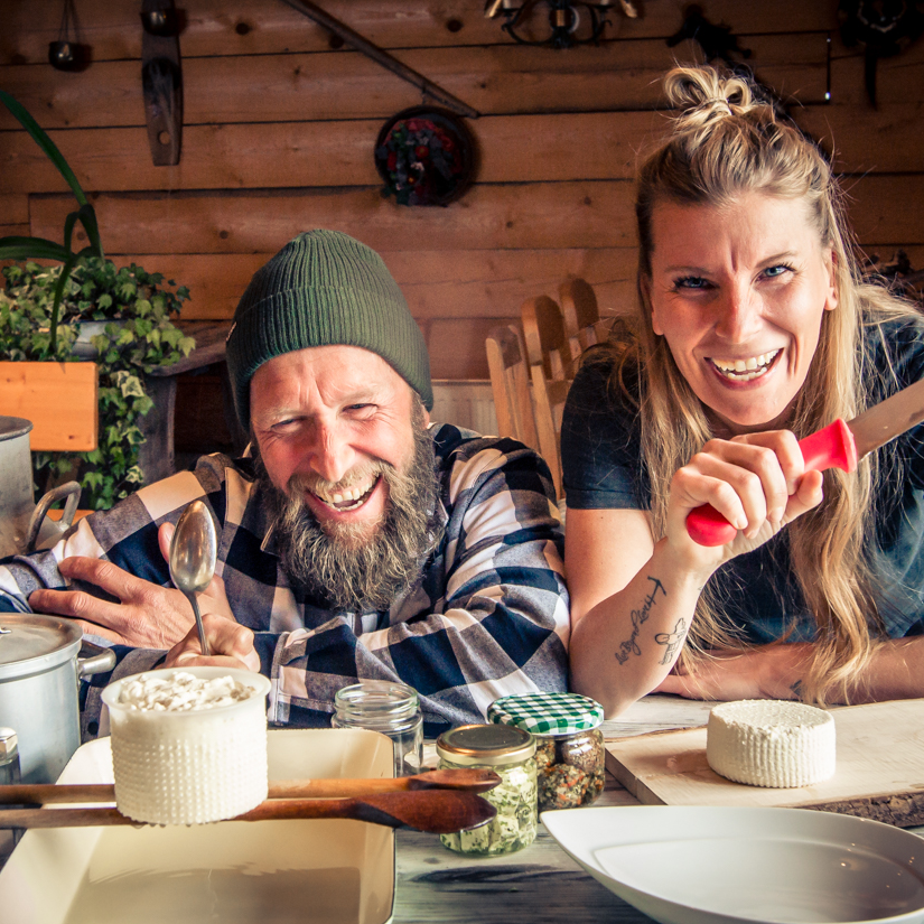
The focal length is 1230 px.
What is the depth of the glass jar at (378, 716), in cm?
114.3
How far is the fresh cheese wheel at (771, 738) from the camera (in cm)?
109.0
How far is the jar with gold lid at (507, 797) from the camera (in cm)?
101.4
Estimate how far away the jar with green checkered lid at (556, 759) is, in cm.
110.4
